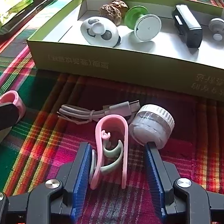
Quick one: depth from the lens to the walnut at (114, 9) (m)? It's 0.215 meters away.
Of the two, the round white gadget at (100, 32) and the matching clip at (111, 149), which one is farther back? The round white gadget is the farther one.
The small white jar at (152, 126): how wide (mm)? I'd say 27 millimeters.
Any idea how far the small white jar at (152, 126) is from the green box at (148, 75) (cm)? Approximately 5.4 centimeters.
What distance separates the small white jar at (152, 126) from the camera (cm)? Approximately 11.5 centimeters.
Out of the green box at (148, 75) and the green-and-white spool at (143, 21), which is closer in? That would be the green box.
